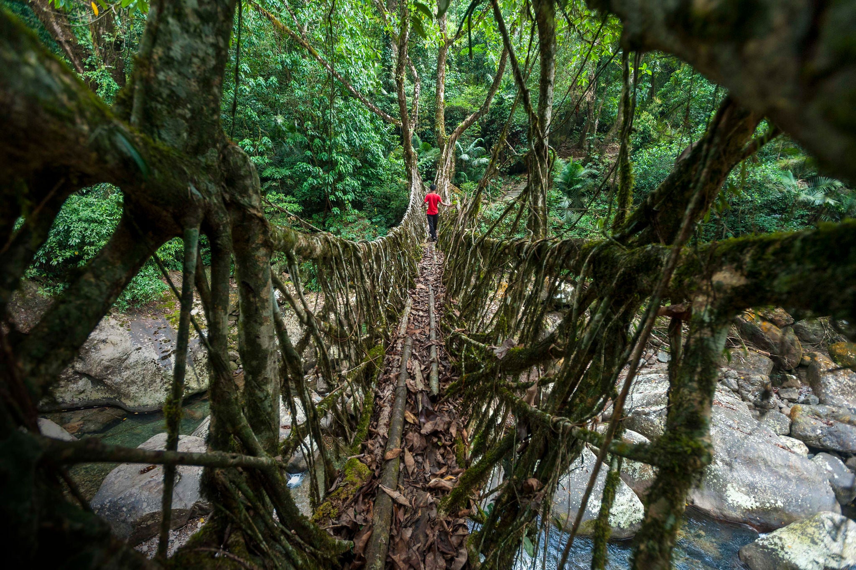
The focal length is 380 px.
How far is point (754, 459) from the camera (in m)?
4.070
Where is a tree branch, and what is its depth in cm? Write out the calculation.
Location: (144, 455)
Edges: (39, 445), (284, 464)
Apparent size = sqrt((284 - 39)**2 + (464 - 445)**2) = 246 px
Actual size ~ 80.6 cm
Depth = focal length * actual size / apparent size = 380 * 80.6 / 246 = 124.5 cm
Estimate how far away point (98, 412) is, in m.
5.067
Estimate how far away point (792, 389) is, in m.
5.380
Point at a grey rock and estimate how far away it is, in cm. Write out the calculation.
Location: (740, 462)
Edges: (632, 390), (835, 509)
Apparent size = sqrt((835 - 632)**2 + (509 - 390)**2) = 235 px
Actual size ~ 249.8 cm
Depth = focal length * actual size / apparent size = 380 * 249.8 / 235 = 403.9 cm
